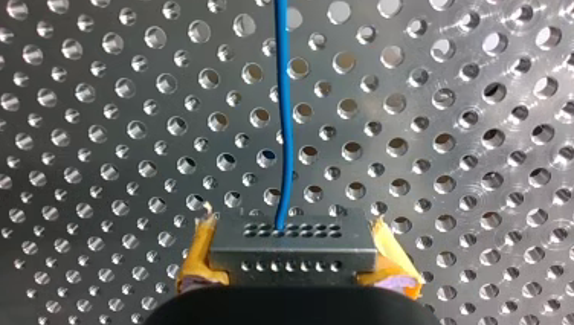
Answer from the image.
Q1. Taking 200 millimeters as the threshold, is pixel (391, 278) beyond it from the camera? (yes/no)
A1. No.

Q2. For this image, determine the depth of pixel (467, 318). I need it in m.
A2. Depth: 0.236 meters.

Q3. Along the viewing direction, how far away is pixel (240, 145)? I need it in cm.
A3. I'd say 21.7 centimeters.

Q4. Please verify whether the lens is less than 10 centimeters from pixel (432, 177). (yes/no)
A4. No.

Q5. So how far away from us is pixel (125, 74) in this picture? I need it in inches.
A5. Roughly 8.3 inches.

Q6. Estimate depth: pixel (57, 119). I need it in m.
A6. It's roughly 0.223 meters from the lens.

